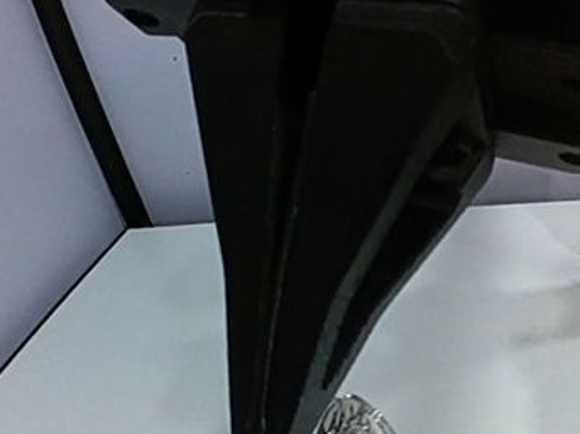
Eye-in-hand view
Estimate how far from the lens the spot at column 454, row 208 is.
12.0 cm.

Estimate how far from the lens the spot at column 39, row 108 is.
75.6 cm.

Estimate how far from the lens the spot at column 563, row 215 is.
59.2 cm.

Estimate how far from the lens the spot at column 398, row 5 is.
7.7 cm.

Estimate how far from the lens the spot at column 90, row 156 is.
84.7 cm.

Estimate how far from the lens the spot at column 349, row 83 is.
8.1 cm.

